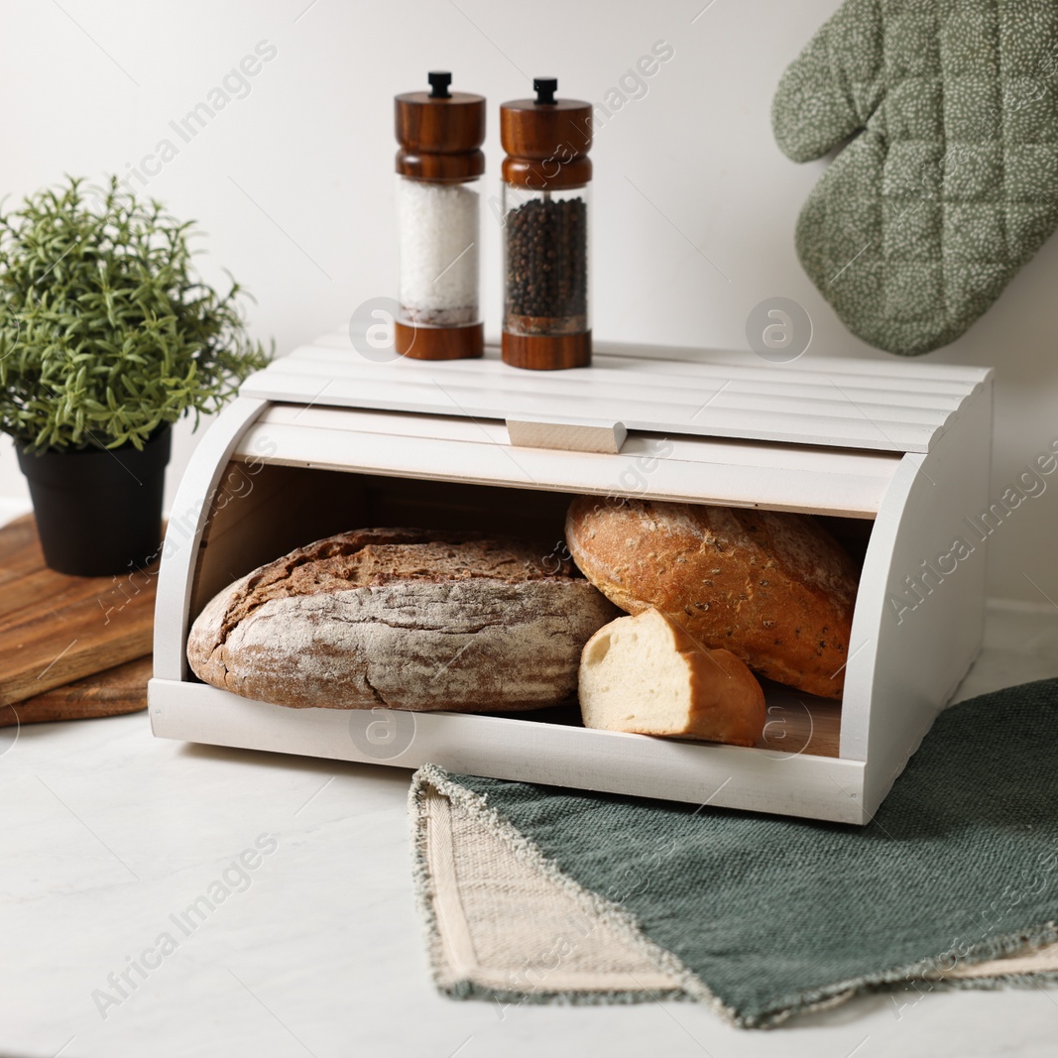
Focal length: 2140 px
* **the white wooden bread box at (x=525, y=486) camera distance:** 40.8 inches.
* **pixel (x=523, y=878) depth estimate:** 38.3 inches.
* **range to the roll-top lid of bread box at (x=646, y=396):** 43.1 inches.
